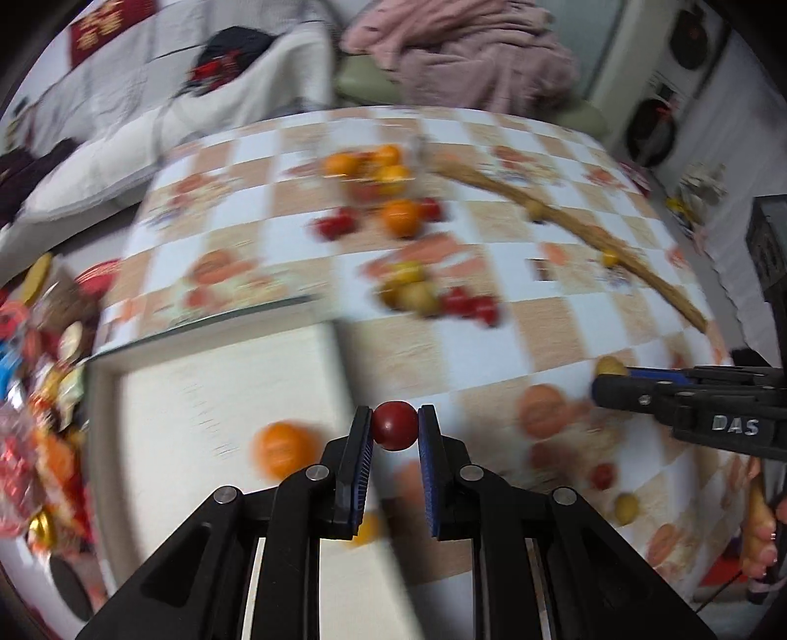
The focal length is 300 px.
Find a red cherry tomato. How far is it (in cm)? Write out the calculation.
Location: (394, 421)
Edges: (394, 401), (394, 450)
Apparent size = 450 − 401 = 49 px
True size ≈ 1.9 cm
Distance = focal length × true size / apparent size = 300 × 1.9 / 49 = 11.6 cm
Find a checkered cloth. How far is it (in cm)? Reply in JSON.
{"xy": [233, 203], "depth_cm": 27.2}
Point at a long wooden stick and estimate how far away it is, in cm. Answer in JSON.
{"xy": [539, 212], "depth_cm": 27.6}
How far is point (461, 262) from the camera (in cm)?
25.5
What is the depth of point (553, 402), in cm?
20.7
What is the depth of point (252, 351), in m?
0.20
